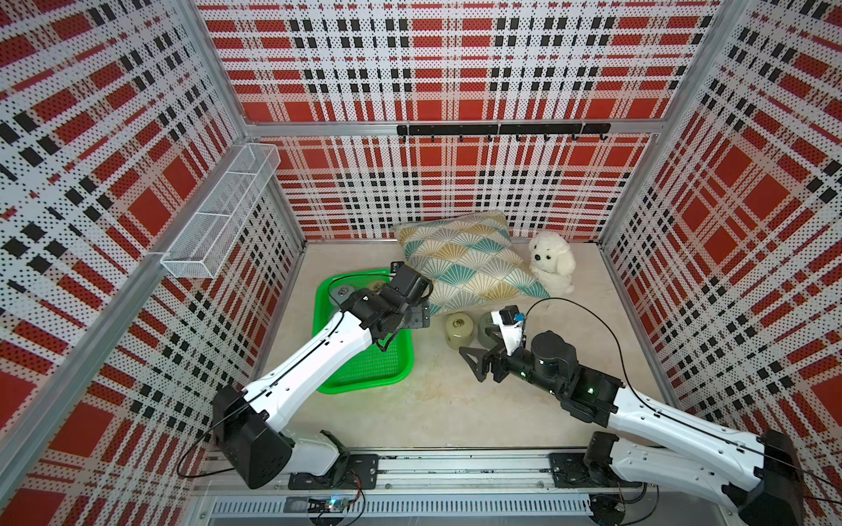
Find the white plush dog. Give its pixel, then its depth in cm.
(552, 260), 93.8 cm
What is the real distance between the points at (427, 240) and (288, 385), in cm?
66.3
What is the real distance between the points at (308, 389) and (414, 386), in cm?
47.5
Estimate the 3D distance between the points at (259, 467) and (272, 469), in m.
0.033
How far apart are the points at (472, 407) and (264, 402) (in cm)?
58.2
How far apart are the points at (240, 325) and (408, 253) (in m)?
0.527
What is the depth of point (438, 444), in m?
0.798
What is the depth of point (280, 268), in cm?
114.7
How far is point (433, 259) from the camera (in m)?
0.960
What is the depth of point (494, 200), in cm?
117.2
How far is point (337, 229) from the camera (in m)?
1.262
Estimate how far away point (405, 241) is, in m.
1.077
